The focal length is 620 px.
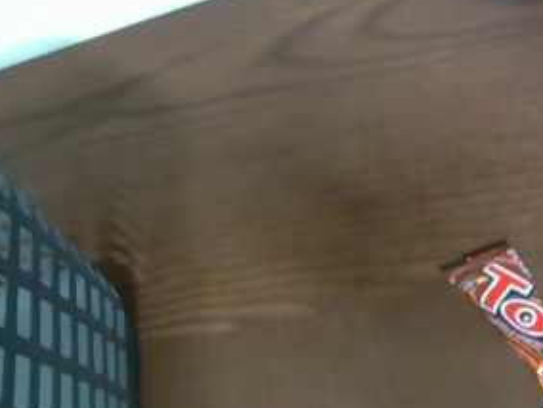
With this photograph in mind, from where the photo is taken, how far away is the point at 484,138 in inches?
19.60

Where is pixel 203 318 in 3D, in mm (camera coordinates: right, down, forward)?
(-55, 91, 494)

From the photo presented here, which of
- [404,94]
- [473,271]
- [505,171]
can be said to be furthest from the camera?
[404,94]

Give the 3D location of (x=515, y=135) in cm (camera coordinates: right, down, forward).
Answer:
(18.8, -5.4, 49.3)

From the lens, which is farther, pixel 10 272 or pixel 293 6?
pixel 293 6

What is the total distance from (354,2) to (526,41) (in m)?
0.158

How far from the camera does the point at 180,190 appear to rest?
1.808 ft

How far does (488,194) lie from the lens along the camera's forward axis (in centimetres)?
47.8

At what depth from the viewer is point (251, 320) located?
1.587 ft

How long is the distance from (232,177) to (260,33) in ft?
0.514

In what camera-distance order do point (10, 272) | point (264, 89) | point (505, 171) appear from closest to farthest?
point (10, 272)
point (505, 171)
point (264, 89)

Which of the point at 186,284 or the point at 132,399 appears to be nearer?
the point at 132,399

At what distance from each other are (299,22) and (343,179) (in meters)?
0.178

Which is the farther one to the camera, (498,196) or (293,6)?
(293,6)

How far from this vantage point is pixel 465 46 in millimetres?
538

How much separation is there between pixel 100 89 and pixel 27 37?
0.112 metres

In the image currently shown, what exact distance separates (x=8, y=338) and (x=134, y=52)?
0.407m

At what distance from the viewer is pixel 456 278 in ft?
1.501

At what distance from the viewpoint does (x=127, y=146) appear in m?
0.589

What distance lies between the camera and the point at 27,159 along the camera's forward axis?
0.615m

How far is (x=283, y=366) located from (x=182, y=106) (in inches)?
10.50

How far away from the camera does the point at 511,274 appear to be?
42.7 cm

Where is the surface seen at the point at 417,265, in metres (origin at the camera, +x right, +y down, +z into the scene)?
(0.108, 0.045, 0.469)
